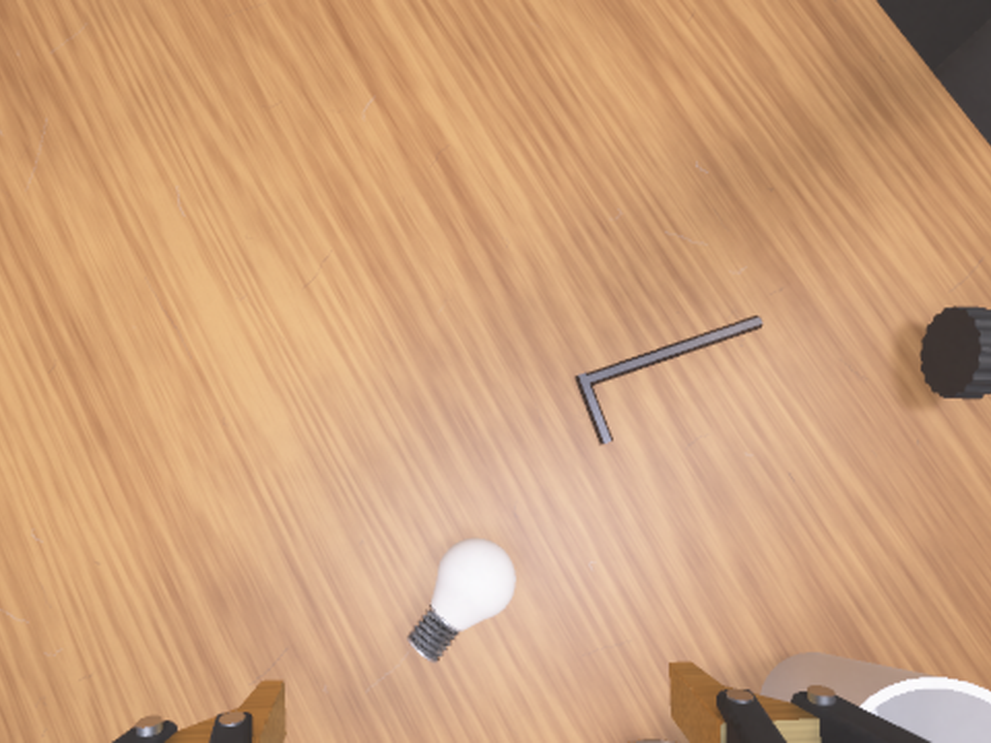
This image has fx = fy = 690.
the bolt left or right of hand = right
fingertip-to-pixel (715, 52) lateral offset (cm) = 13.3 right
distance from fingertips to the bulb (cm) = 12.8
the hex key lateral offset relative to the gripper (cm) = 9.0 right
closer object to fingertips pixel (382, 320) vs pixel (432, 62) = pixel (382, 320)
